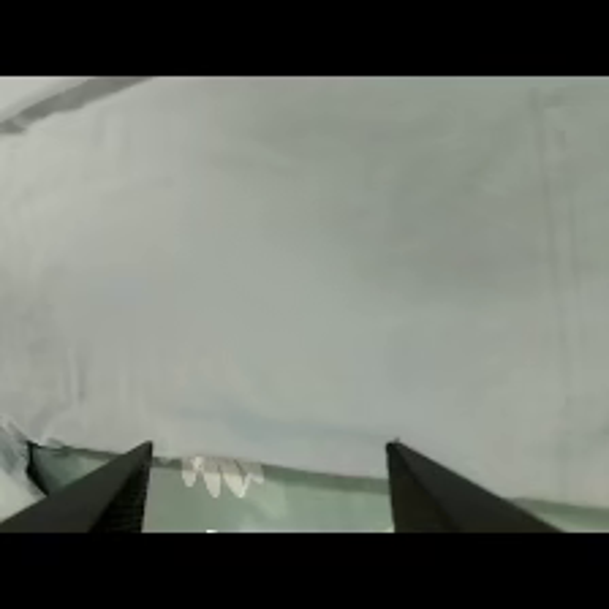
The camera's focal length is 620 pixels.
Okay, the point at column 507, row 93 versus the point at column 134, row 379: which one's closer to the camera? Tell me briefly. the point at column 507, row 93
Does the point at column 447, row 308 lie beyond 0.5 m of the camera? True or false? False.
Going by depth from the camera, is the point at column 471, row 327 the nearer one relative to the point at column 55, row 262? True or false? True.
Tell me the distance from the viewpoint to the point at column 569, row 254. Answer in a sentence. That's 0.218 m.
